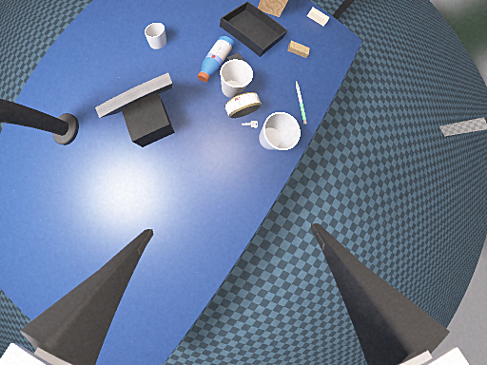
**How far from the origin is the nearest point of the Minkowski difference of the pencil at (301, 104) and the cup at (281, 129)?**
7.6 centimetres

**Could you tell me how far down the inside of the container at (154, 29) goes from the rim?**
5.6 centimetres

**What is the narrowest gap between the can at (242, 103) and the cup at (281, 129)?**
4.0 centimetres

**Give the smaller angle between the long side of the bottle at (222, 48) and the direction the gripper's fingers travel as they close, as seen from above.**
62°

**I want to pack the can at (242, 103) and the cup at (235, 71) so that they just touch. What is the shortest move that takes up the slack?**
1.3 centimetres

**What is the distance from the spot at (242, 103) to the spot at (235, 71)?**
10.8 centimetres

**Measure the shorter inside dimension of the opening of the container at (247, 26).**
11.3 centimetres

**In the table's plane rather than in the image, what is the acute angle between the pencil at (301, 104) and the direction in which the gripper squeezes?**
83°

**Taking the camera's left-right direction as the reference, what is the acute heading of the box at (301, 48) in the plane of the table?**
14°

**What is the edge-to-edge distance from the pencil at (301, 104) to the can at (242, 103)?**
13.3 centimetres

